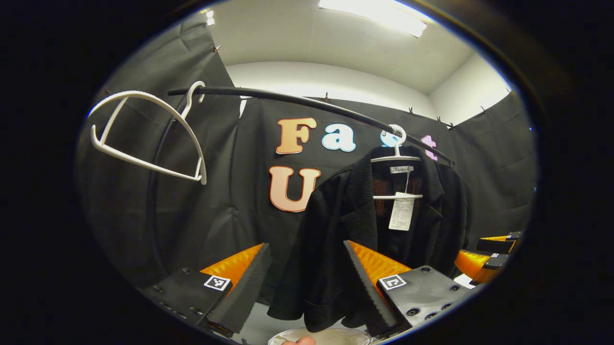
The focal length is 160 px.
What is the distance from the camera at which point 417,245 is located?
0.222 metres

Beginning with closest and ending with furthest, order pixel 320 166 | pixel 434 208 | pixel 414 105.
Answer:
1. pixel 434 208
2. pixel 320 166
3. pixel 414 105

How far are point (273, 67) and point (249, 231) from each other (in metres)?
2.094

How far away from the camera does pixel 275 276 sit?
0.832 meters

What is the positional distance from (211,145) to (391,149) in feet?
2.982

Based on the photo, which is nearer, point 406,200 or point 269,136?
point 406,200

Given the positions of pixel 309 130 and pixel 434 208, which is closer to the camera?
pixel 434 208

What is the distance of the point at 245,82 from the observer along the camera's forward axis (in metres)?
1.421

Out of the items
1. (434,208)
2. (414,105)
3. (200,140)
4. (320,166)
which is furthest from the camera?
(414,105)

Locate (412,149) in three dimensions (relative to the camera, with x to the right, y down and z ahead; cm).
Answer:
(23.8, -6.5, 28.3)

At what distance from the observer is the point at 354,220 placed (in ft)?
0.934

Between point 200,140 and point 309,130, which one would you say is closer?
point 200,140

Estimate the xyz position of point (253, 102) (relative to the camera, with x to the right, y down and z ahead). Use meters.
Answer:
(-0.471, -0.720, 1.150)

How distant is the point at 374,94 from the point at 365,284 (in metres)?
2.034

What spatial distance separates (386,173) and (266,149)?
2.903ft

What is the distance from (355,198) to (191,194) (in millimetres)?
774

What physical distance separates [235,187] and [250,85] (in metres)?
1.356

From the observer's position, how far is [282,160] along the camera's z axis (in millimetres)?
1006

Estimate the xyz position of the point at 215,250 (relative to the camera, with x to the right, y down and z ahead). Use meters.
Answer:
(-0.555, 0.521, 0.699)

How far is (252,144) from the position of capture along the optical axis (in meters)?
1.071

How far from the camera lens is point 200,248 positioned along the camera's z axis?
2.003 feet

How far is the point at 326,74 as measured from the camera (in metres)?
1.524

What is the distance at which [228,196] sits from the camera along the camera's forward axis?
35.80 inches
